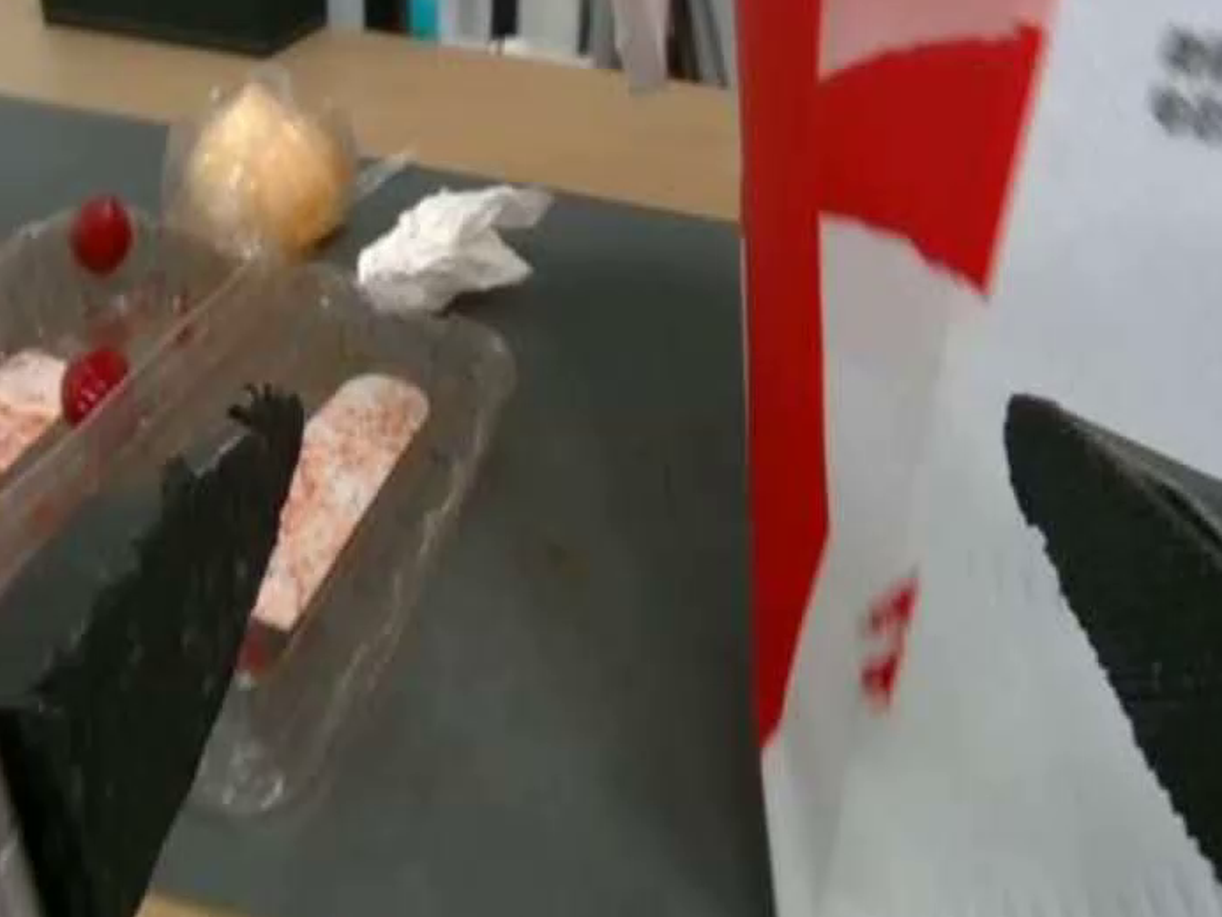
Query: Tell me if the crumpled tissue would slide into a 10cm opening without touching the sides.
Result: Yep
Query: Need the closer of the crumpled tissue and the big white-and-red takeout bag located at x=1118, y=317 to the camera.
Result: big white-and-red takeout bag
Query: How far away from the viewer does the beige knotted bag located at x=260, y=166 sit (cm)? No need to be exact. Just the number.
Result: 42
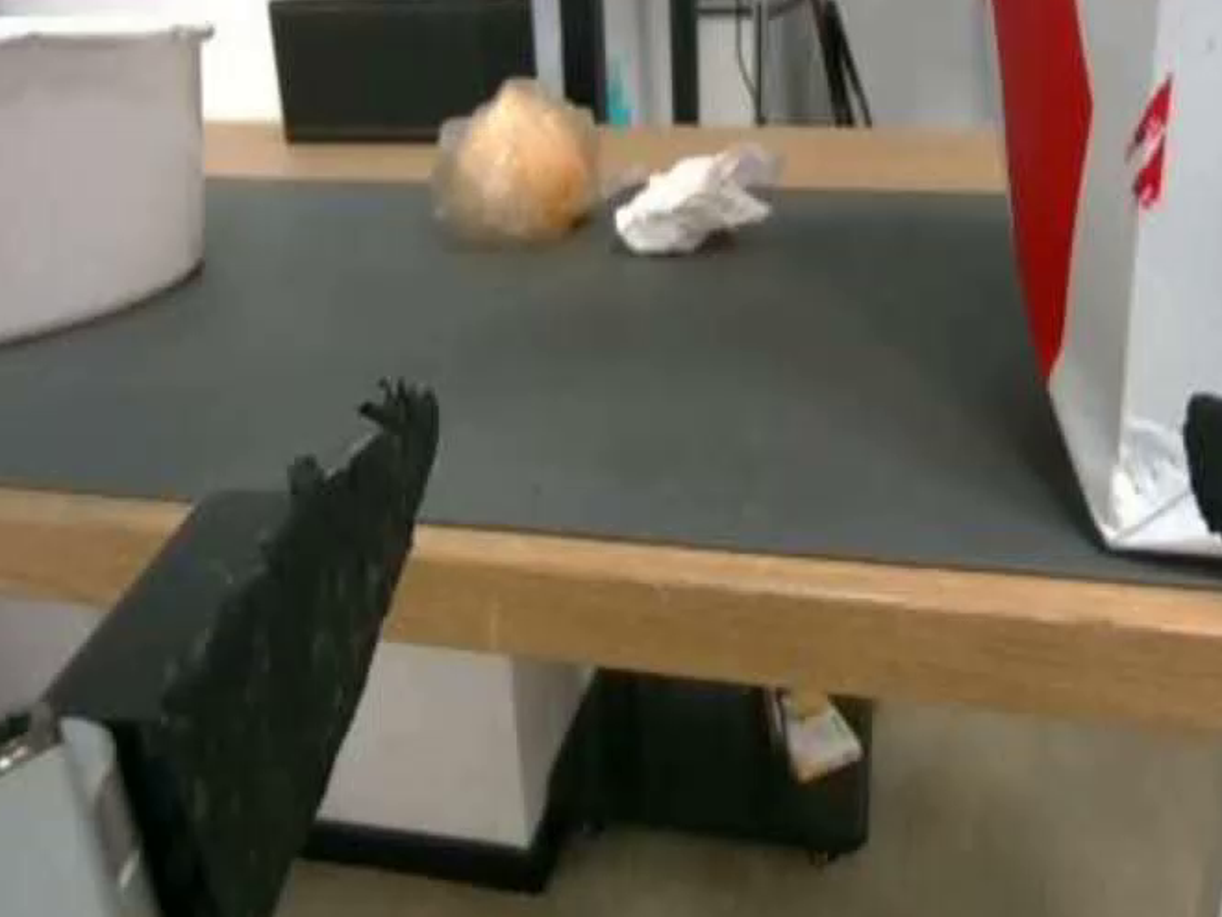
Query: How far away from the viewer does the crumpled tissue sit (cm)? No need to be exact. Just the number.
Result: 47
